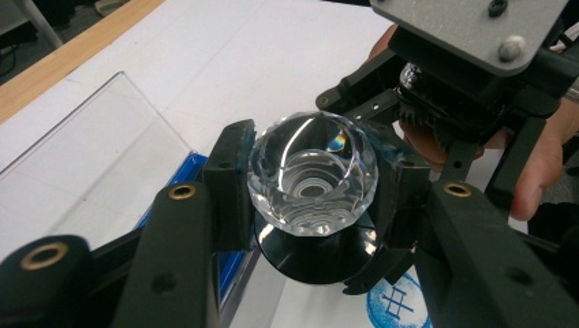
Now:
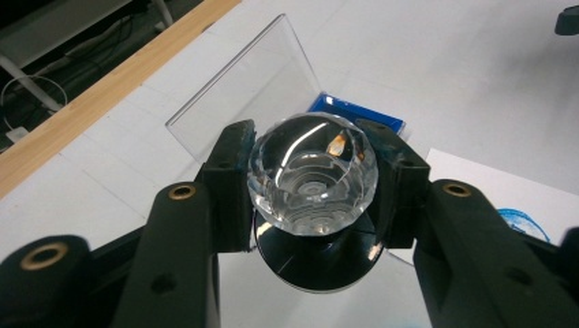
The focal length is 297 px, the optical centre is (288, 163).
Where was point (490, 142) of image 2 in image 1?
hidden
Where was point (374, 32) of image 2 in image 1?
[255, 75]
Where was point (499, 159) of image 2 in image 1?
hidden
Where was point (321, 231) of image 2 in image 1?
moved
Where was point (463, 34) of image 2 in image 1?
[341, 76]
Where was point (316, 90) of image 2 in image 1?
[185, 149]
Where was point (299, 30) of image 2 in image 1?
[175, 75]
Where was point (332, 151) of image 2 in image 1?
moved
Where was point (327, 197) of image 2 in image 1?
moved
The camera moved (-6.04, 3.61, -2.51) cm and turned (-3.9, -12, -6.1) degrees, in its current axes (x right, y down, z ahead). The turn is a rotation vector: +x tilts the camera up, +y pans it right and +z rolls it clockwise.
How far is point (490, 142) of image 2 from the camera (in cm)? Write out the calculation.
Match in image 1: hidden, so can't triangulate
Estimated depth ≈ 25.4 cm
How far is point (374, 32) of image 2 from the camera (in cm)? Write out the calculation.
Match in image 1: (255, 75)
Lens distortion: small
Without the rotation = (255, 75) rotated by (3.9, 12, 6.1) degrees = (328, 53)
Shift in x = 328 - 374 = -46 px
Pixels from centre = 328 - 288 = 40 px
Depth = (focal length × move right - pixels from centre × move ahead) / shift = (297 × (-6.04) - 40 × (-2.51)) / (-46) = (-1793.88 - (-100.4)) / (-46) = -1693.48 / (-46) = 36.8 cm
